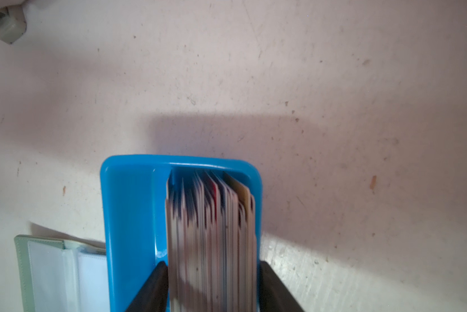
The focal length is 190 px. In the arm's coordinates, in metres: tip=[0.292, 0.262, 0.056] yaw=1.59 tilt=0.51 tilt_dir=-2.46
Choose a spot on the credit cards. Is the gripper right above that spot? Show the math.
Credit cards: at (210, 224)
Where the gripper would land: (207, 272)
Gap right in the image: about 0.006 m
Gap up in the image: about 0.027 m
Image right, in the arm's axes = (cos(yaw), sin(yaw)) = (cos(1.59), sin(1.59)) = (-0.019, 1.000)
Image up, in the arm's axes = (-sin(yaw), cos(yaw)) = (-1.000, -0.019)
Move = gap right * image right + gap up * image up = 0.006 * (-0.019, 1.000) + 0.027 * (-1.000, -0.019) = (-0.027, 0.005) m
Goal = tip + move = (0.292, 0.262) + (-0.027, 0.005) = (0.265, 0.267) m
Length of the move = sqrt((-0.027)^2 + 0.005^2) = 0.027 m
Lined up (within 0.02 m)? 0.027 >= 0.02, so no
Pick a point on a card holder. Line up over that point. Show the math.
Card holder: at (48, 276)
Where the gripper would land: (207, 272)
Gap right in the image: about -0.179 m
Gap up in the image: about -0.060 m
Image right, in the arm's axes = (cos(yaw), sin(yaw)) = (cos(1.59), sin(1.59)) = (-0.019, 1.000)
Image up, in the arm's axes = (-sin(yaw), cos(yaw)) = (-1.000, -0.019)
Move = gap right * image right + gap up * image up = -0.179 * (-0.019, 1.000) + (-0.060) * (-1.000, -0.019) = (0.063, -0.178) m
Goal = tip + move = (0.292, 0.262) + (0.063, -0.178) = (0.355, 0.084) m
Length of the move = sqrt(0.063^2 + (-0.178)^2) = 0.189 m
Lined up before moving (within 0.02 m)? 0.189 >= 0.02, so no
